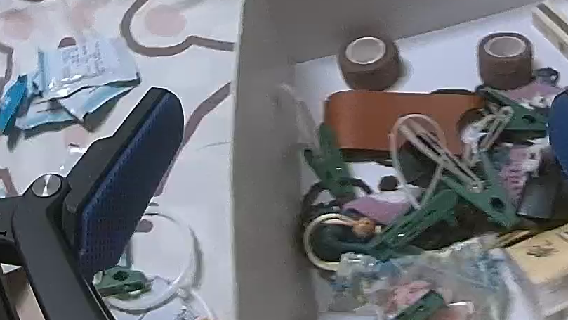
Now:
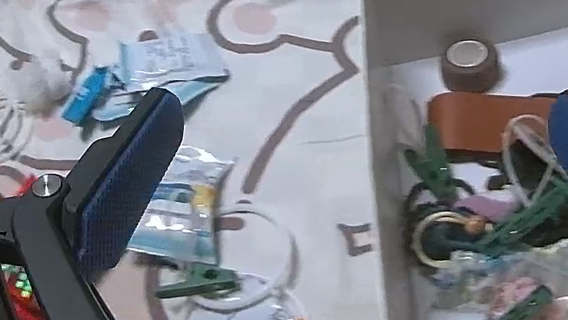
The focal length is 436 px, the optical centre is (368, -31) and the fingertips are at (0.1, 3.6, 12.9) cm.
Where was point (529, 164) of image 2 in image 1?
[426, 164]
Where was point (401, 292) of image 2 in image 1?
[298, 293]
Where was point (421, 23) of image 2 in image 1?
[320, 21]
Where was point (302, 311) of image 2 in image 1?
[206, 311]
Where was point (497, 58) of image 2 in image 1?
[397, 54]
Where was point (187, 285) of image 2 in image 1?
[100, 286]
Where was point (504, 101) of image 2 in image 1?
[404, 98]
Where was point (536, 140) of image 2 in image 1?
[426, 139]
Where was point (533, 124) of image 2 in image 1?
[424, 124]
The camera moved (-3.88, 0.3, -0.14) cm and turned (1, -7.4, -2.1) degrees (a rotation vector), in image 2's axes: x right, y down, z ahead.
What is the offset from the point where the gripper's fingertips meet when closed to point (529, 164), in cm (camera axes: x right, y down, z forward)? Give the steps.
In image 1: (426, 164)
Lens distortion: too large to triangulate
Depth ~ 22.8 cm
Right of the camera ~ 9.6 cm
Down from the camera ~ 11.6 cm
From the fingertips = (right, down, depth) - fingertips = (9.6, 11.6, 22.8) - (0.1, 3.6, 12.9) = (9.5, 8.0, 9.9) cm
Between the fingers? no
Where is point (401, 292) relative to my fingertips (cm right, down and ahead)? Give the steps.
In image 1: (298, 293)
Lens distortion: too large to triangulate
Depth ~ 15.3 cm
Right of the camera ~ 1.5 cm
Down from the camera ~ 14.2 cm
From the fingertips = (right, down, depth) - fingertips = (1.5, 14.2, 15.3) - (0.1, 3.6, 12.9) = (1.4, 10.6, 2.4) cm
Between the fingers? no
